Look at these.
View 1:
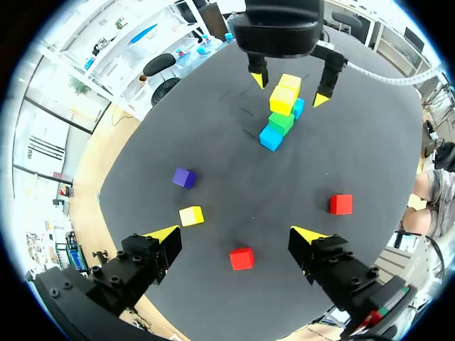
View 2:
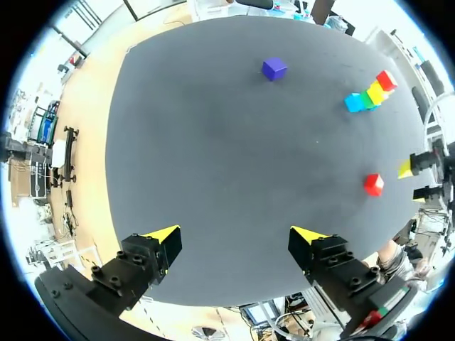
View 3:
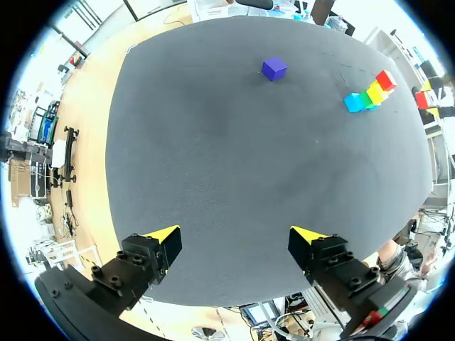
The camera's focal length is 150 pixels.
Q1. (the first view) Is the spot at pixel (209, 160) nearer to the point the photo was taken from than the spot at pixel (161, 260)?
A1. No.

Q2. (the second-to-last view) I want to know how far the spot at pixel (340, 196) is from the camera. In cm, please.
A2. 20.7

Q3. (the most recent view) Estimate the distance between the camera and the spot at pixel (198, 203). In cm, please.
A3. 21.6

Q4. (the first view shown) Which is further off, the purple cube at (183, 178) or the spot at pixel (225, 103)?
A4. spot at pixel (225, 103)

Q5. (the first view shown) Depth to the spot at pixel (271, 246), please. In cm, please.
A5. 22.6

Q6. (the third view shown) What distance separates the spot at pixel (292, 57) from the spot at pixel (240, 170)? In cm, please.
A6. 26.8

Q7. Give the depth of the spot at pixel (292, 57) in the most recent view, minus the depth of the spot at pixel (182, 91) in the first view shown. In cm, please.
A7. -12.8

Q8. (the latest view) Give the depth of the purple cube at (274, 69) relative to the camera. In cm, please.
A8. 19.6

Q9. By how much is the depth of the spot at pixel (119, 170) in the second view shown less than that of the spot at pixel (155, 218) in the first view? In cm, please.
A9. 7.3

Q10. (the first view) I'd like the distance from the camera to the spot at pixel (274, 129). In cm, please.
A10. 23.3

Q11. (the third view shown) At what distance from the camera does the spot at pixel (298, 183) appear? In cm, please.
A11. 21.2

